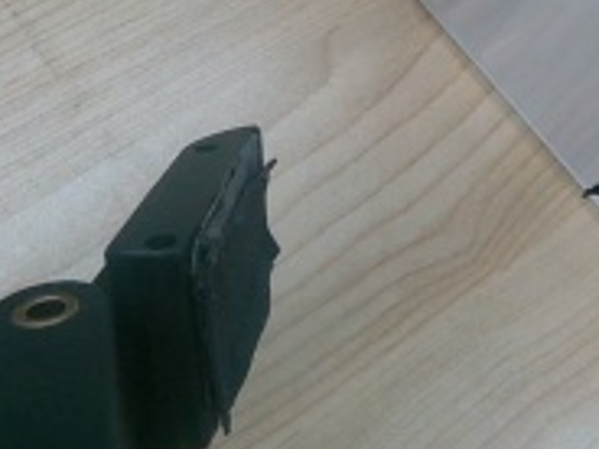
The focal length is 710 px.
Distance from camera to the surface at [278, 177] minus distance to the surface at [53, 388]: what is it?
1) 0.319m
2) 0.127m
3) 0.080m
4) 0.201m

2

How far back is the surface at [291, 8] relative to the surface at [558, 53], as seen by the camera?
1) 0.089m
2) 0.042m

2

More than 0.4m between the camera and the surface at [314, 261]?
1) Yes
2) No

2

